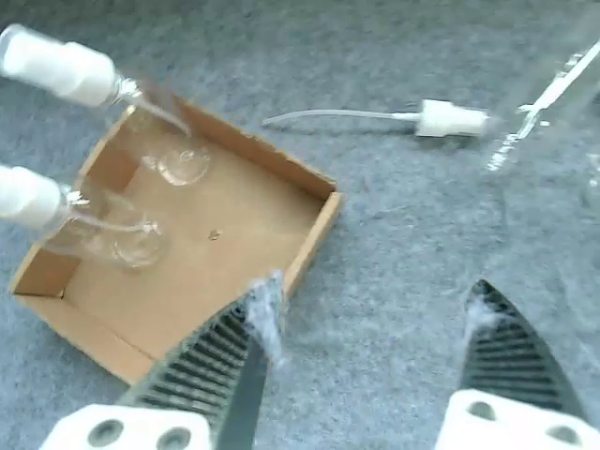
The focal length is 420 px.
Tell me if the point at column 79, row 354 is nearer to the camera than 0.2 m. (Y/N)
N

So how far is the point at column 583, row 320 from the point at column 501, row 252, in m? Digits only.
0.06

please estimate depth for the point at column 576, row 181
In m, please. Digits only.
0.26

Depth estimate for the point at column 501, row 252, please. In m, please. Digits only.
0.26

Distance, the point at column 79, row 354 to the point at column 337, row 102, in m? Digits only.
0.25

Compute the depth of the point at column 583, row 320 in camera coordinates. In m, please. Digits only.
0.25

Give the depth of the point at column 337, row 102 relative to the camera. In m, please. Digits only.
0.29

Tell me if the point at column 378, row 409 is nearer to the camera than 0.1 m. (Y/N)
N

